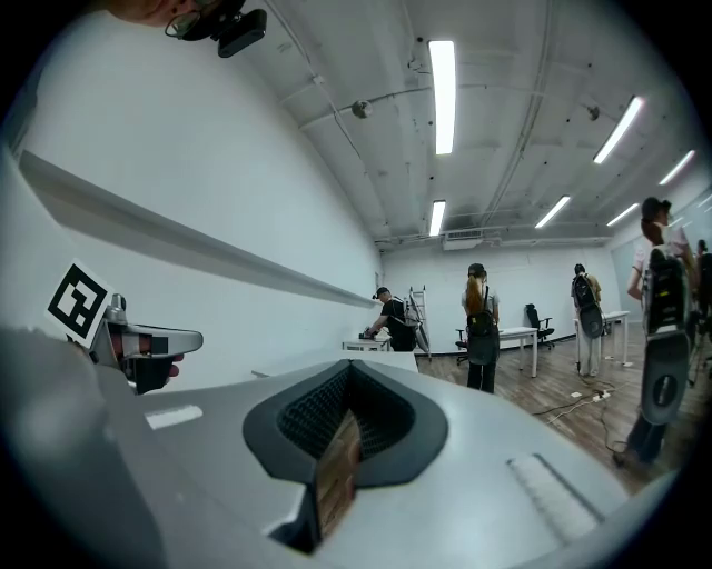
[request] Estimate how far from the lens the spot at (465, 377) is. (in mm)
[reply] 2264 mm
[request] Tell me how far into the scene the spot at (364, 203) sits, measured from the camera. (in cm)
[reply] 289.5 cm
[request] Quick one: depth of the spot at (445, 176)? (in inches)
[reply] 92.3 in
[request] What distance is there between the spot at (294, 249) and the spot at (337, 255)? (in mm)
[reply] 822 mm
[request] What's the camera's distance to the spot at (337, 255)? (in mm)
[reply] 2095 mm
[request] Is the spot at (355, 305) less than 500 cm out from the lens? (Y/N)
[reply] Y
